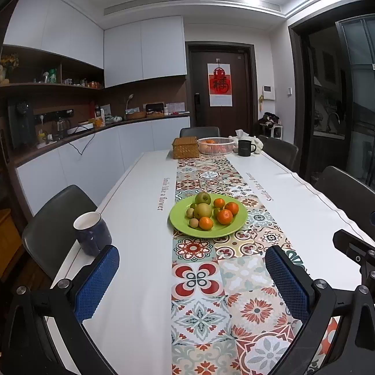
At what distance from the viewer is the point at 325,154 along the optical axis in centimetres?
184.7

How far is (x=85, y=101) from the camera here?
71.17 inches

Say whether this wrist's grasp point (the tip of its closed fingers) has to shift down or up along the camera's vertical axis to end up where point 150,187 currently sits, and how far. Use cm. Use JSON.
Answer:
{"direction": "up", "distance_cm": 4.0}

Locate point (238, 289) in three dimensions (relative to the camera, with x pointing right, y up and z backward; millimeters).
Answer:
(94, -190, -282)

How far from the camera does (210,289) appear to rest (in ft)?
0.951

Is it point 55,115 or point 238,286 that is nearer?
point 238,286

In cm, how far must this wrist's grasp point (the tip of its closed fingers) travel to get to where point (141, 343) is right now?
22.9

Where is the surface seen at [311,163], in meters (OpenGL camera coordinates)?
(1.594, 0.332, -1.867)

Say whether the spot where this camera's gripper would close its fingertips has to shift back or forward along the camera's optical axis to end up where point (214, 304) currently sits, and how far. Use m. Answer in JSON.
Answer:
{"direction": "forward", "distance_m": 0.130}

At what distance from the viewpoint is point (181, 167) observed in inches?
37.00

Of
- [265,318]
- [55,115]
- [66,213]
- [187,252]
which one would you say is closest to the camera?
[265,318]

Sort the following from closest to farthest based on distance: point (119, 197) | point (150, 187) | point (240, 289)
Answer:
1. point (240, 289)
2. point (119, 197)
3. point (150, 187)

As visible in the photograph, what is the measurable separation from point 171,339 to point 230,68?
2.831 m

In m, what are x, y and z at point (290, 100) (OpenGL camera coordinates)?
(1.255, 1.089, -1.712)

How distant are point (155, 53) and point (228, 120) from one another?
141.1 centimetres

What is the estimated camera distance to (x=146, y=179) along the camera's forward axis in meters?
0.822

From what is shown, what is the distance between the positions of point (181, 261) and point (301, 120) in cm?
209.2

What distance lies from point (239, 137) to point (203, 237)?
37.67 inches

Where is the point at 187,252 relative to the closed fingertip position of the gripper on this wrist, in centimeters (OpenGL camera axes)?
(-0.5, -10.8, -25.9)

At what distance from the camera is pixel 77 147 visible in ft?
3.767

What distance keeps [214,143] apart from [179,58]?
139.1 centimetres

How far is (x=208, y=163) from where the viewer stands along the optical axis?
3.169 feet

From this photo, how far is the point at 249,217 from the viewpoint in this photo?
492mm

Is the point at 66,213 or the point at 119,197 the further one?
the point at 119,197

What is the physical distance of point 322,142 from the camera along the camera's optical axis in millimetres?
1772

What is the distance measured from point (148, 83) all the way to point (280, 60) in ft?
5.909

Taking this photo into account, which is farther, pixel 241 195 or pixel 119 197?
pixel 119 197
